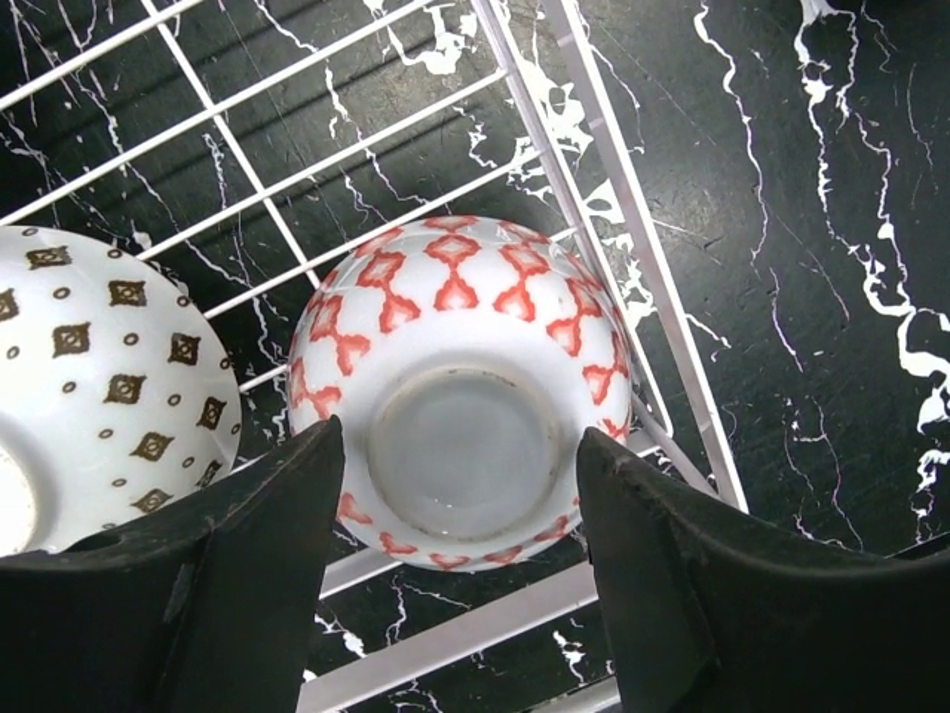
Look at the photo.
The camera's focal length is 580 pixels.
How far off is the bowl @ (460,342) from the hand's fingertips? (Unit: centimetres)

approx 2.4 centimetres

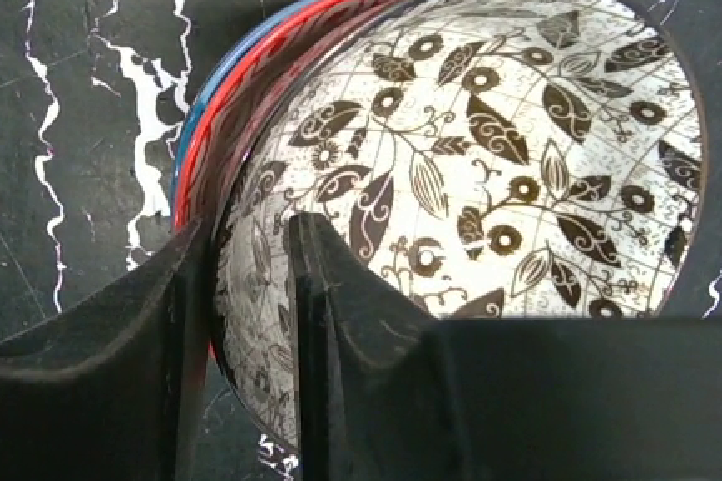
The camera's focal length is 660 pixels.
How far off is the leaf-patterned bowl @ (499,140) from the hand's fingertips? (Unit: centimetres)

approx 7.5 centimetres

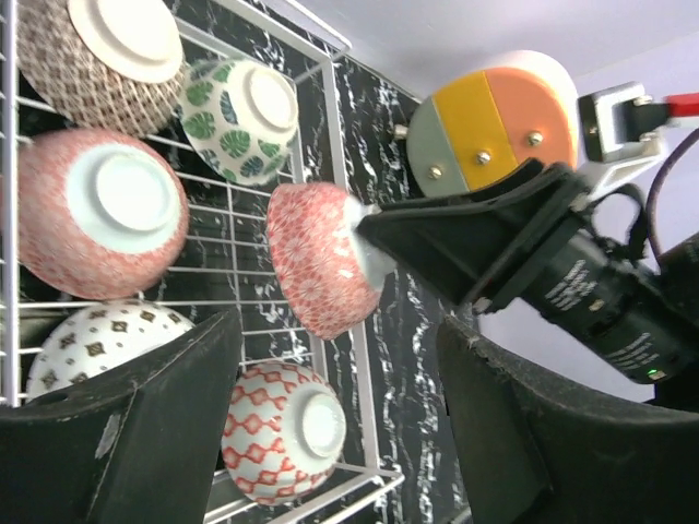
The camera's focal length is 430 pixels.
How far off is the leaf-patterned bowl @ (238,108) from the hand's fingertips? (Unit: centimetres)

approx 25.8 centimetres

